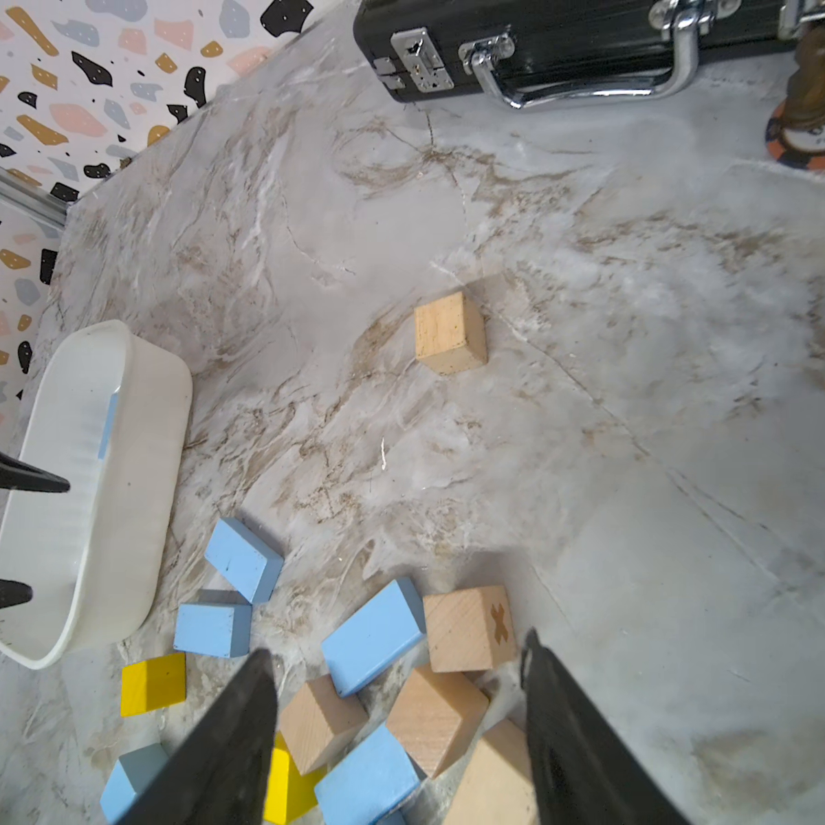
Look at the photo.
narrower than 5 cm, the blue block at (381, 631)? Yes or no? Yes.
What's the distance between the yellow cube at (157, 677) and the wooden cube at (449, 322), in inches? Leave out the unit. 11.7
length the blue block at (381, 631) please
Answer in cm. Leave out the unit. 6.4
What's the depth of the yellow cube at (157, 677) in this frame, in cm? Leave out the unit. 31.6
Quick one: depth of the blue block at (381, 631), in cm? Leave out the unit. 23.9
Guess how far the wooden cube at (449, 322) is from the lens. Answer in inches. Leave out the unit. 9.5
